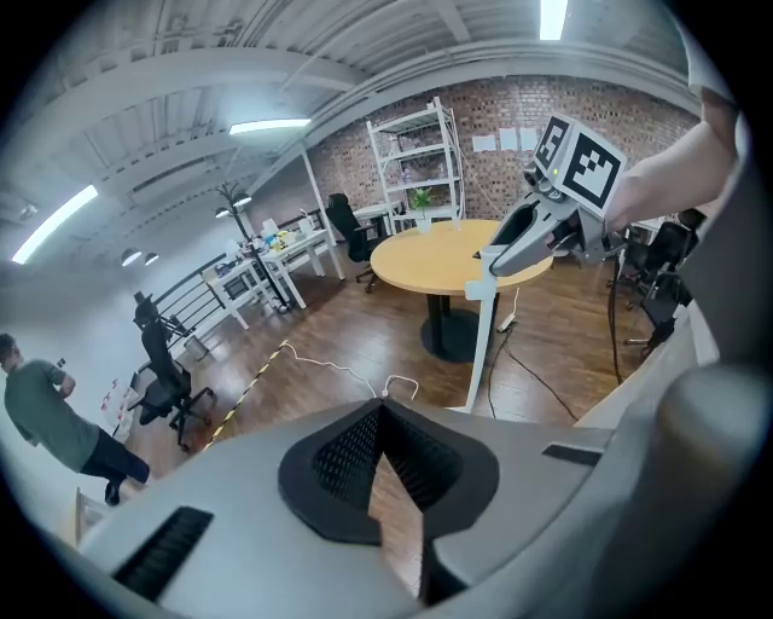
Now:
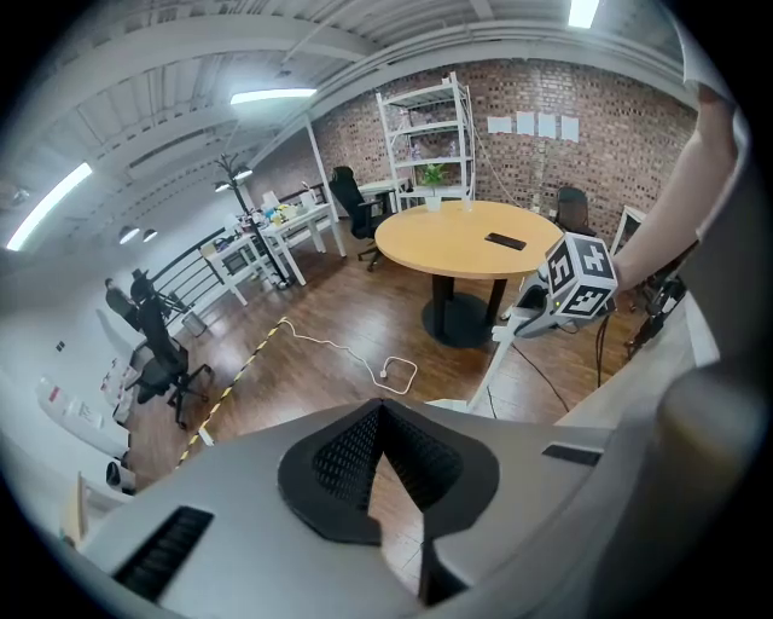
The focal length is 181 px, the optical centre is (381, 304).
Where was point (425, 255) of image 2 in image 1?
[418, 276]
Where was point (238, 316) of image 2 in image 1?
[240, 340]
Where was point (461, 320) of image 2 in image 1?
[460, 336]
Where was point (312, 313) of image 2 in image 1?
[313, 336]
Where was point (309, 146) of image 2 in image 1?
[306, 174]
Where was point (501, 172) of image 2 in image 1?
[489, 189]
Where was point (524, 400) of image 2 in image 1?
[527, 409]
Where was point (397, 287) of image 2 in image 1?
[395, 306]
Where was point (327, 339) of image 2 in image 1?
[329, 360]
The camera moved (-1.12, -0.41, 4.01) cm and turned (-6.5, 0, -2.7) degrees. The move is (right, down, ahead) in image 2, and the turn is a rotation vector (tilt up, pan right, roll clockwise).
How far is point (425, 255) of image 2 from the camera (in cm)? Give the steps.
Match in image 1: (418, 276)
Lens distortion: small
Without the rotation = (418, 276) rotated by (6.5, 0, 2.7) degrees = (421, 256)
Shift in x = 421 − 425 = -4 px, too small to triangulate
Depth ≈ 66.5 cm
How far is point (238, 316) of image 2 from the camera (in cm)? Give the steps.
Match in image 1: (240, 340)
Lens distortion: too large to triangulate
Depth ≈ 197.1 cm
